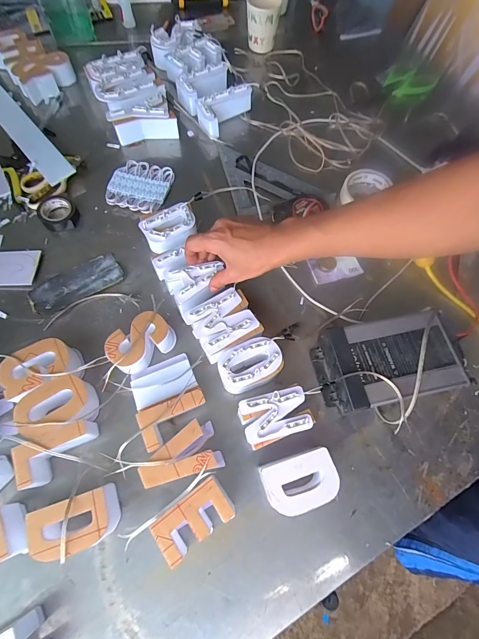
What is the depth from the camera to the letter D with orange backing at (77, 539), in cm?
36.4
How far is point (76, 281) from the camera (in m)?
0.498
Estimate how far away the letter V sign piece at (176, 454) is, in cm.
39.6
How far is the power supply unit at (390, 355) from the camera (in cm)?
44.7
